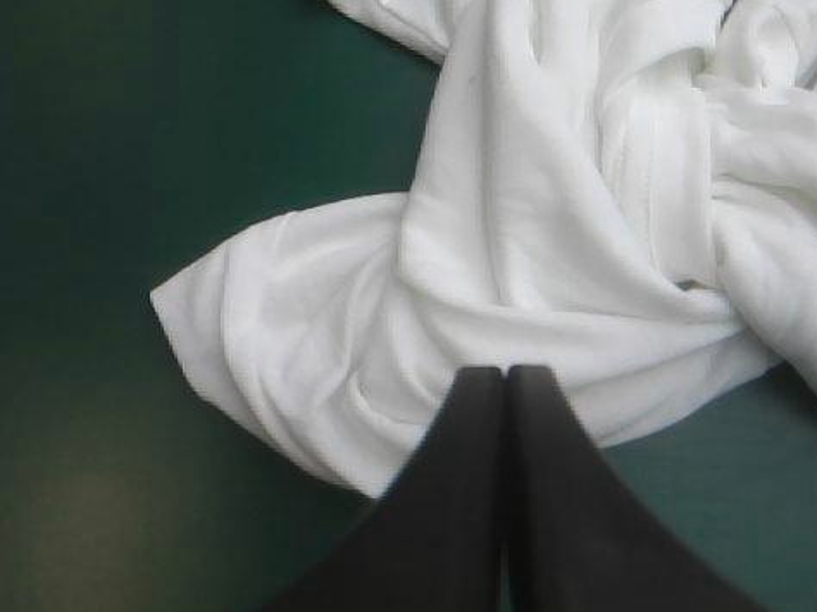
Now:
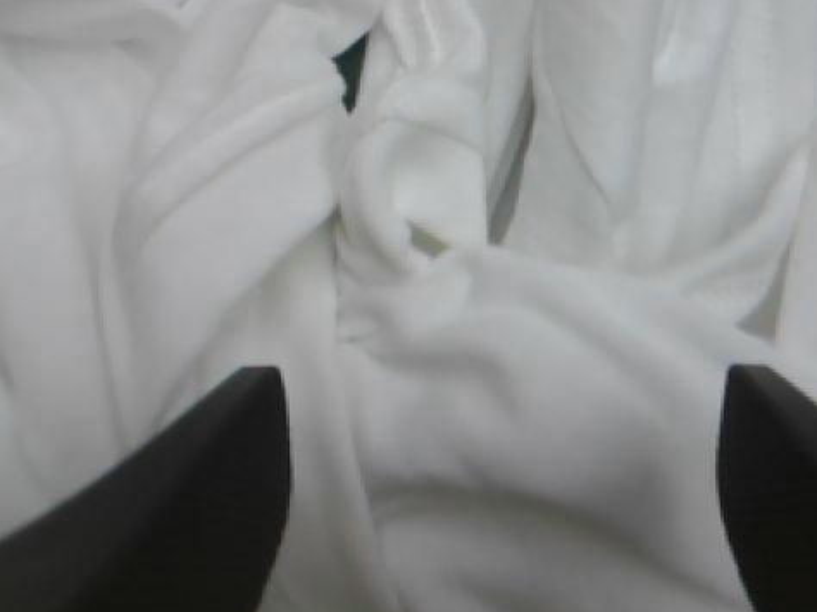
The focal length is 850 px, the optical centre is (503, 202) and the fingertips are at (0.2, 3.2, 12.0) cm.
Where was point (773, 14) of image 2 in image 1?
out of view
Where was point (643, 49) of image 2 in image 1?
out of view
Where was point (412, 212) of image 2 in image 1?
[764, 58]
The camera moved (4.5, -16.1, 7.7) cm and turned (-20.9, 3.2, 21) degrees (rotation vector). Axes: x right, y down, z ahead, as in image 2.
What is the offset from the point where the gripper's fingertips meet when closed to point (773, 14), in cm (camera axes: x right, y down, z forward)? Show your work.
Match in image 1: out of view, so can't triangulate
Depth by eye ~ 17.6 cm
Right of the camera = (x - centre x) * depth / focal length = (773 - 503) * 17.6 / 850 = 5.6 cm
Down from the camera = (y - centre y) * depth / focal length = (14 - 202) * 17.6 / 850 = -3.9 cm
Offset = (right, down, depth) - fingertips = (5.6, -3.9, 17.6) - (0.2, 3.2, 12.0) = (5.4, -7.1, 5.6) cm
Between the fingers? no
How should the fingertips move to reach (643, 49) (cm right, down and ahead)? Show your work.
Match in image 1: out of view, so can't triangulate
Depth by eye ~ 15.8 cm
Right of the camera = (x - centre x) * depth / focal length = (643 - 503) * 15.8 / 850 = 2.6 cm
Down from the camera = (y - centre y) * depth / focal length = (49 - 202) * 15.8 / 850 = -2.8 cm
Offset = (right, down, depth) - fingertips = (2.6, -2.8, 15.8) - (0.2, 3.2, 12.0) = (2.4, -6.0, 3.8) cm
Between the fingers? no
